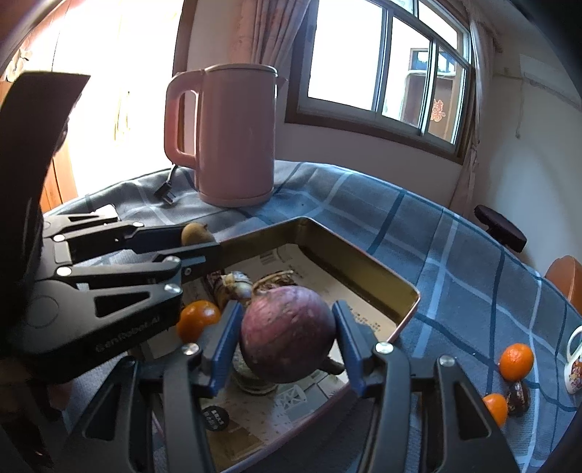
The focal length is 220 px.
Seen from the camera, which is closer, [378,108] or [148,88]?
[378,108]

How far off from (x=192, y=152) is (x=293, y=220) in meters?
0.93

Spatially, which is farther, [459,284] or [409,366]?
[459,284]

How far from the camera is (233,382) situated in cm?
13.0

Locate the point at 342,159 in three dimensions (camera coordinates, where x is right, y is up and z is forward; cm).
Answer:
(34.3, 52.6, 120.3)

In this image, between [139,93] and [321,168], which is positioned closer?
[321,168]

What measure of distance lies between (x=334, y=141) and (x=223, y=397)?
1.26 meters

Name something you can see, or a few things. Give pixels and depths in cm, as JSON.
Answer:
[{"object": "large purple fruit", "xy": [287, 334], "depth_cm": 8.6}]

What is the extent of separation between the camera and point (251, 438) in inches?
3.88

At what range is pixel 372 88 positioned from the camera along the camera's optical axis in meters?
1.07

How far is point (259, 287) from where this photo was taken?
178 millimetres

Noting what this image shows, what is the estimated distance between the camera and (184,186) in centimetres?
38.2

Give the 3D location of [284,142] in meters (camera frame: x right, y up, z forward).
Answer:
(0.001, 0.541, 1.043)

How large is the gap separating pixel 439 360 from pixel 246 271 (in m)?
0.18

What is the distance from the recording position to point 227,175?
12.61 inches

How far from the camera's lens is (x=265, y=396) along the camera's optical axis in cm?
12.5

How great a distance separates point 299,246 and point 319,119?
1.03m

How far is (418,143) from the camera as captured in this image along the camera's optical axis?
1294 millimetres
